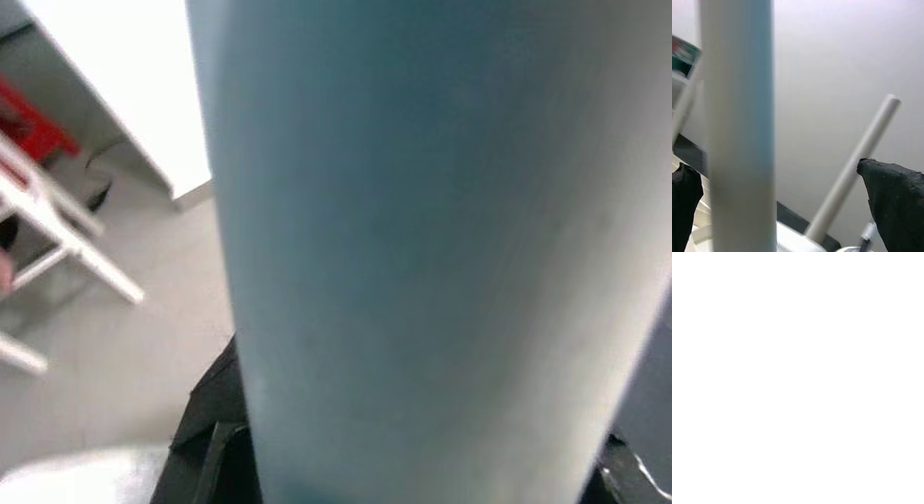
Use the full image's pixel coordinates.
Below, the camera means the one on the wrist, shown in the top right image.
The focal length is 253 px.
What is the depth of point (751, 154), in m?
0.091
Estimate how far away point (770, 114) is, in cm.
9.3
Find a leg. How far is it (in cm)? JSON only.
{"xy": [737, 156], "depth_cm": 9.0}
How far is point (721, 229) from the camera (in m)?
0.098
